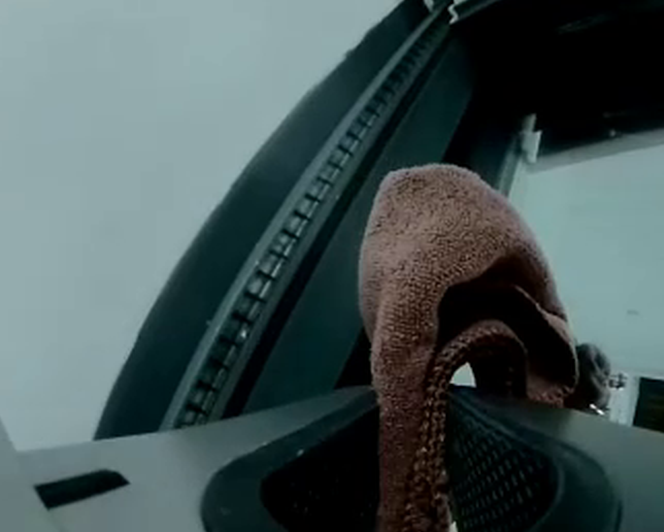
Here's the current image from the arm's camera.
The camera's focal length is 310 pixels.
The camera is separated from the reddish-brown cloth near (x=452, y=273) by 8.6 cm.
Measured from the camera, the farther of the spot at pixel (x=489, y=207) and the spot at pixel (x=133, y=248) is the spot at pixel (x=133, y=248).
Measured from the camera, the spot at pixel (x=440, y=27) is 26.5 cm away.
Comparing the spot at pixel (x=174, y=211) with the spot at pixel (x=427, y=341), the object at greater depth is the spot at pixel (x=174, y=211).
The camera depth at the spot at pixel (x=219, y=201) is 22.4 cm.
In camera coordinates, the spot at pixel (x=209, y=345) has a depth of 18.7 cm.
